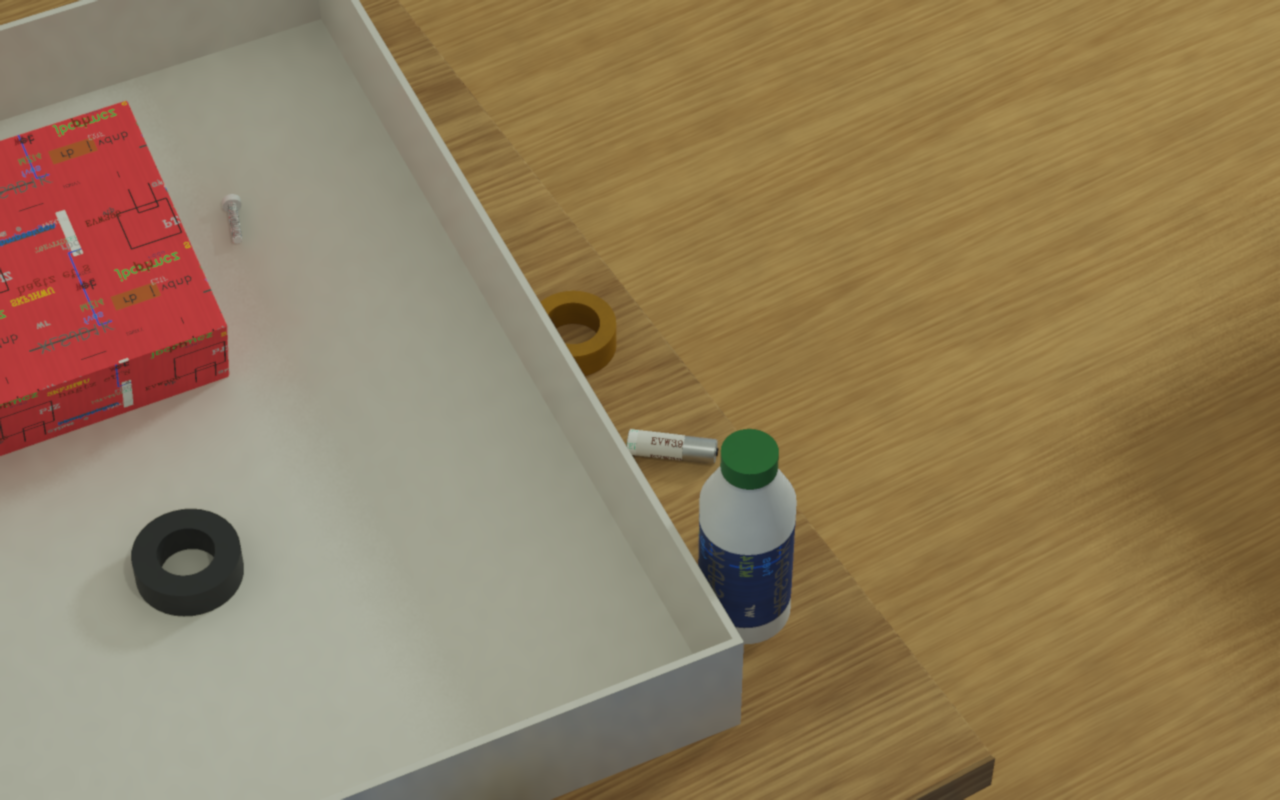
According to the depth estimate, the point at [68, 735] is 5.4 ft from the camera.
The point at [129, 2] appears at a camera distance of 6.3 ft.
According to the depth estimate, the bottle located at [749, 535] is 5.3 ft from the camera.
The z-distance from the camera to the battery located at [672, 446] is 5.8 ft.
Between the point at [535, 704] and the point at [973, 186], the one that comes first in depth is the point at [535, 704].
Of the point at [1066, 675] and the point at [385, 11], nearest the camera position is the point at [385, 11].
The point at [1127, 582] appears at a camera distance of 8.6 ft.
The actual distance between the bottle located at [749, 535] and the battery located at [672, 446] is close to 0.5 ft.
